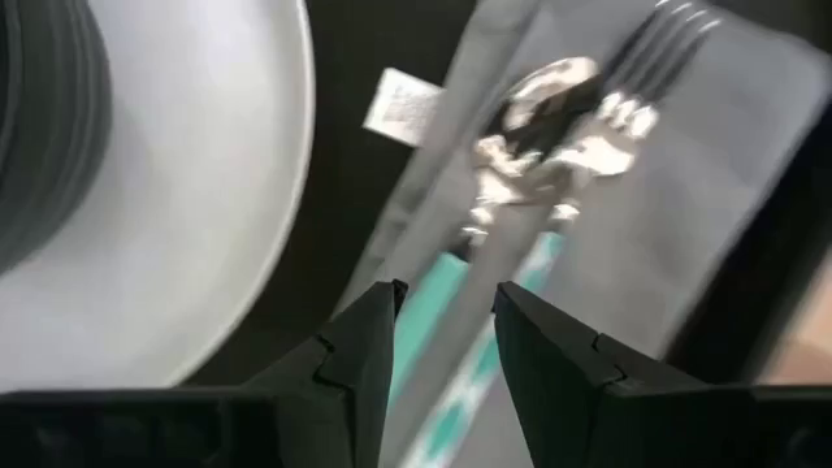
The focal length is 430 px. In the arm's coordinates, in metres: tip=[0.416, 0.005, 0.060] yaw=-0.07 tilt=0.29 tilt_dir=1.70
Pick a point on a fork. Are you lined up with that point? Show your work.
Fork: pixel (655, 53)
Going straight down, the gripper lands at: (449, 270)
Error right in the image ~ 0.085 m
Error up in the image ~ 0.089 m
Image right, in the arm's axes = (cos(yaw), sin(yaw)) = (cos(-0.07), sin(-0.07)) = (0.998, -0.070)
Image up, in the arm's axes = (-sin(yaw), cos(yaw)) = (0.070, 0.998)
Move = error right * image right + error up * image up = 0.085 * (0.998, -0.070) + 0.089 * (0.070, 0.998) = (0.091, 0.083) m
New position = tip + move = (0.416, 0.005) + (0.091, 0.083) = (0.507, 0.088) m
Distance to move = sqrt(0.091**2 + 0.083**2) = 0.123 m
Lined up (within 0.02 m)? 0.123 >= 0.02, so no
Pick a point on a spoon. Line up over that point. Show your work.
Spoon: pixel (553, 98)
Going straight down, the gripper lands at: (449, 270)
Error right in the image ~ 0.041 m
Error up in the image ~ 0.069 m
Image right, in the arm's axes = (cos(yaw), sin(yaw)) = (cos(-0.07), sin(-0.07)) = (0.998, -0.070)
Image up, in the arm's axes = (-sin(yaw), cos(yaw)) = (0.070, 0.998)
Move = error right * image right + error up * image up = 0.041 * (0.998, -0.070) + 0.069 * (0.070, 0.998) = (0.046, 0.066) m
New position = tip + move = (0.416, 0.005) + (0.046, 0.066) = (0.462, 0.071) m
Distance to move = sqrt(0.046**2 + 0.066**2) = 0.080 m
Lined up to begin with (within 0.02 m)? 0.080 >= 0.02, so no
